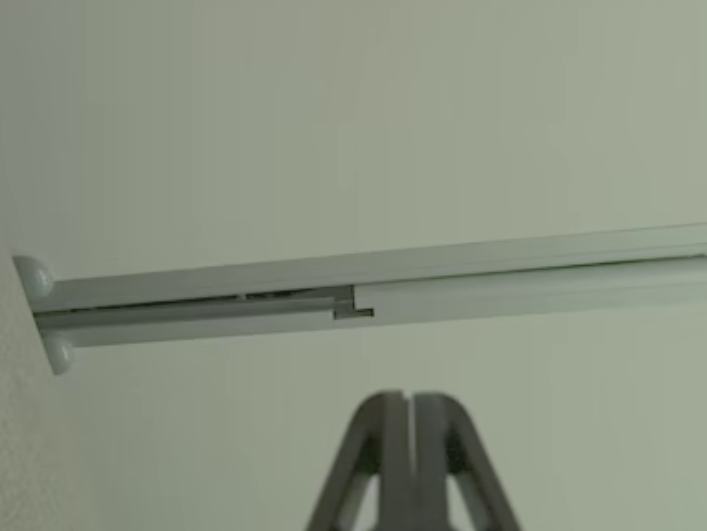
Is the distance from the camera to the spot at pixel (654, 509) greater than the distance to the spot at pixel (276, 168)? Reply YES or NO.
YES
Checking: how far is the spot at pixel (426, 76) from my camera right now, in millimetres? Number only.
695
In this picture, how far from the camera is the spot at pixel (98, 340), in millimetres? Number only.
798
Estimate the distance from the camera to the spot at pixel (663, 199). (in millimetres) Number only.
737
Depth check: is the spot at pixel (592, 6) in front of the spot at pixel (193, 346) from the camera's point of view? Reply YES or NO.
YES
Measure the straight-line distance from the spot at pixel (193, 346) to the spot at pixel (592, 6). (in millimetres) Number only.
430
